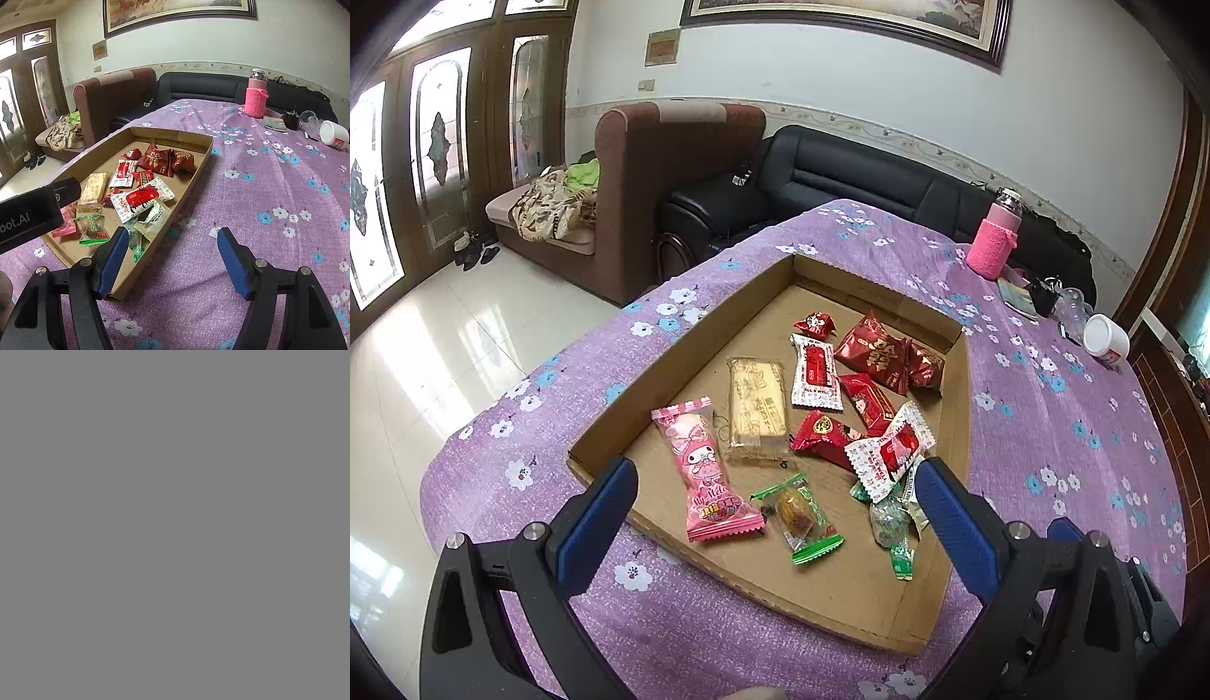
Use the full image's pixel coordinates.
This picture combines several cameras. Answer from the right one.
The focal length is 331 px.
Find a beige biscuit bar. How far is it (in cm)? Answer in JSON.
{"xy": [756, 410], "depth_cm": 21.6}
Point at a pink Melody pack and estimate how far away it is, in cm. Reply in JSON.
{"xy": [707, 474], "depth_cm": 16.3}
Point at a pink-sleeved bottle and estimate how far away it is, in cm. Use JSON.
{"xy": [995, 242], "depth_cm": 49.3}
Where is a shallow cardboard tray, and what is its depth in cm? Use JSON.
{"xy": [684, 345], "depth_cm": 22.2}
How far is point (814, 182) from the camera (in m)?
1.398
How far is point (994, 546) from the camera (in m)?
0.057
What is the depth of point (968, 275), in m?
0.525
